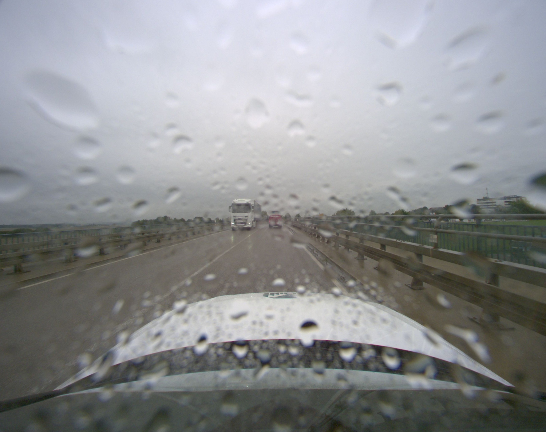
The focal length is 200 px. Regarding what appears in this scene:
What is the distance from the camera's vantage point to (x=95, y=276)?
541 centimetres

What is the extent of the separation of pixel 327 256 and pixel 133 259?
708 centimetres

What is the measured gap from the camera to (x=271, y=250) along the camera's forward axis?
9029 millimetres

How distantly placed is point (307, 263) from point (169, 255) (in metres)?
5.56

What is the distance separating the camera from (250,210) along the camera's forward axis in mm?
24956

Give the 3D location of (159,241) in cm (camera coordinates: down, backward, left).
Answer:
(159, -1228, 707)

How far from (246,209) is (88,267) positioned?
18.7 m

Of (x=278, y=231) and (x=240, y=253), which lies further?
(x=278, y=231)

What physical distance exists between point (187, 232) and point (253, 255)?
34.8ft

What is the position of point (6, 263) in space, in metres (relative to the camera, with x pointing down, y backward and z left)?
(1.22, -5.15, 6.83)

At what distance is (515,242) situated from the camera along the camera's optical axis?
454 cm

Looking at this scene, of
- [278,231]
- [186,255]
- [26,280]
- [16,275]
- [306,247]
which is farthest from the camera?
[278,231]

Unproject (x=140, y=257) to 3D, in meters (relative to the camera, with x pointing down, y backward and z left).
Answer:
(1.62, -7.86, 5.23)

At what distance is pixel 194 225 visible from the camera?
17.7 meters

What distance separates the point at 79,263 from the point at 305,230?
15002 millimetres

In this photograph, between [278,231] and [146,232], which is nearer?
[146,232]

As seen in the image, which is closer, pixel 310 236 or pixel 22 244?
pixel 22 244

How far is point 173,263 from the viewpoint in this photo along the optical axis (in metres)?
6.83

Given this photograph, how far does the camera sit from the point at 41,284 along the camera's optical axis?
4.89m

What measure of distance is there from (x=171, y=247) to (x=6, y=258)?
553cm

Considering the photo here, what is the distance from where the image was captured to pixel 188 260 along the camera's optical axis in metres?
7.06

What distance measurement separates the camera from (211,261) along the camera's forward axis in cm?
689

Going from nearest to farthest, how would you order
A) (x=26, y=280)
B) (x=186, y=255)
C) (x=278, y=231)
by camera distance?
(x=26, y=280) → (x=186, y=255) → (x=278, y=231)
